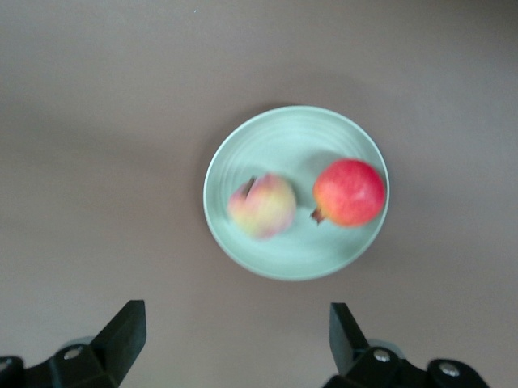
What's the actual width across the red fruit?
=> Roughly 78 mm
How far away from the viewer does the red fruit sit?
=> Roughly 335 mm
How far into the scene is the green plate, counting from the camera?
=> Roughly 375 mm
